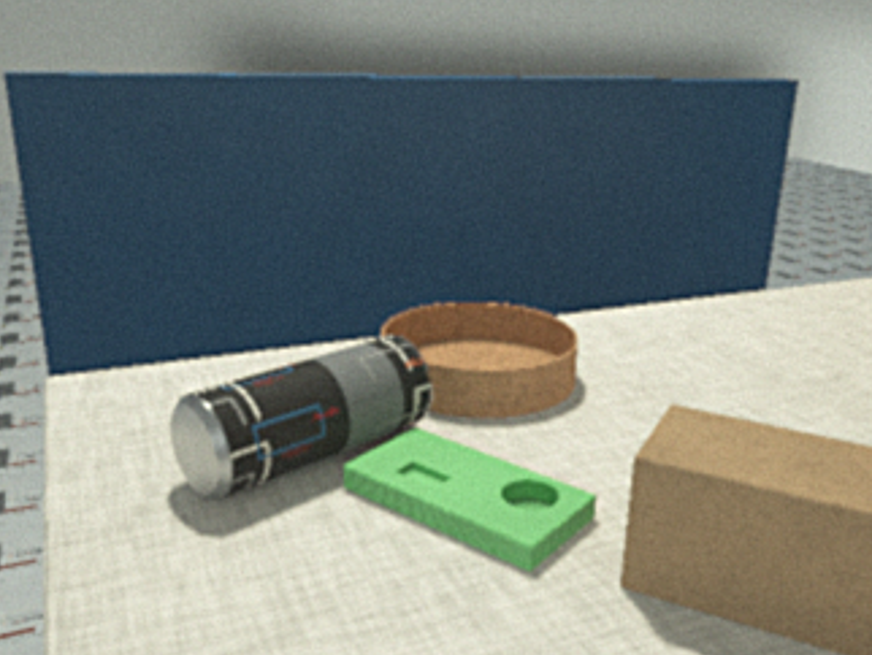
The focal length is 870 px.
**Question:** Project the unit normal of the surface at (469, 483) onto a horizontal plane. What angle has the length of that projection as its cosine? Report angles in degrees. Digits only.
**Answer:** 90

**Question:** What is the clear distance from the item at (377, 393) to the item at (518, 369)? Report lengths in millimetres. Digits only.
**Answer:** 15

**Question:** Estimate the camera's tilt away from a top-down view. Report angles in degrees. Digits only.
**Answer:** 70

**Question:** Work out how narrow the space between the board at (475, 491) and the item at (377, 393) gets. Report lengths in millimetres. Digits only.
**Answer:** 8

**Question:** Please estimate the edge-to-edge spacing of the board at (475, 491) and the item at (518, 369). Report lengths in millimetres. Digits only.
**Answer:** 45

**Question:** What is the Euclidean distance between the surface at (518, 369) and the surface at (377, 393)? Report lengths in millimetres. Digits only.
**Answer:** 95

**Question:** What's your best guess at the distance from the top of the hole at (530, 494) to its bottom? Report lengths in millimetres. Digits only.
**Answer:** 10

